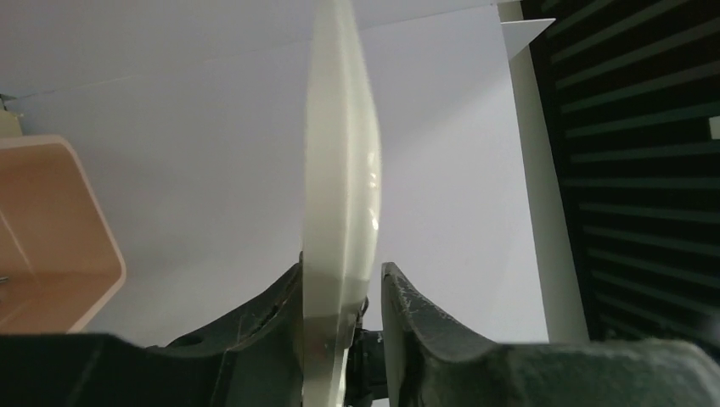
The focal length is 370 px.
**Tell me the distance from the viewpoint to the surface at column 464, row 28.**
77.9 cm

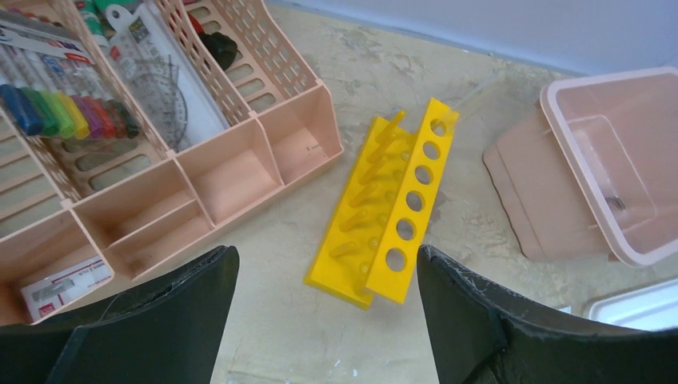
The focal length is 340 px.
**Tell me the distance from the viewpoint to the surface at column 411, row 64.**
52.1 cm

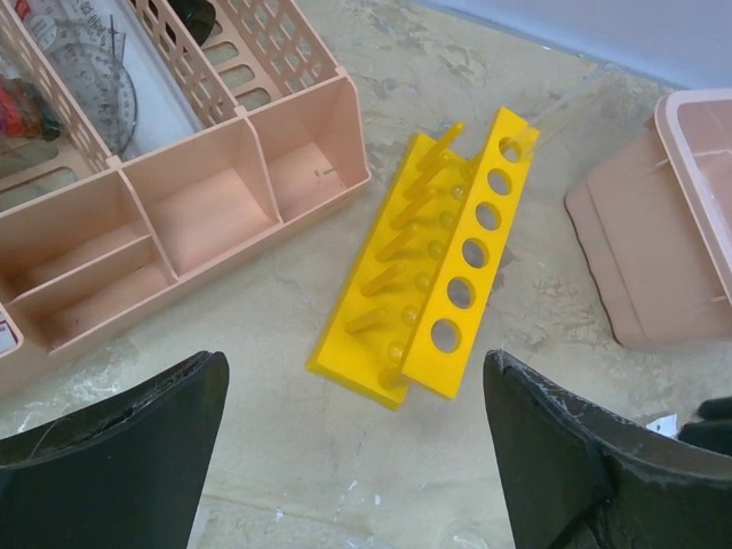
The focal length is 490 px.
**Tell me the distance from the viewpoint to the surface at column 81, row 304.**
31.3 cm

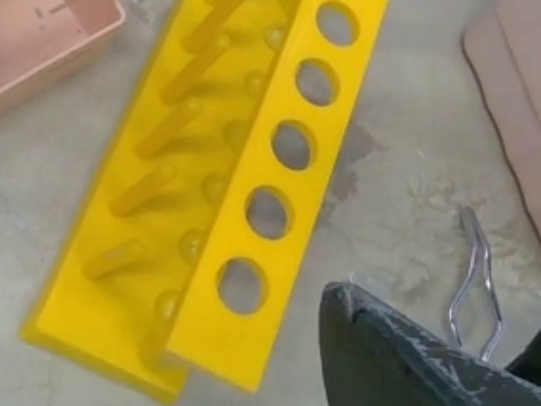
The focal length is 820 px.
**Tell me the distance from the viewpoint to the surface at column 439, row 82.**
50.3 cm

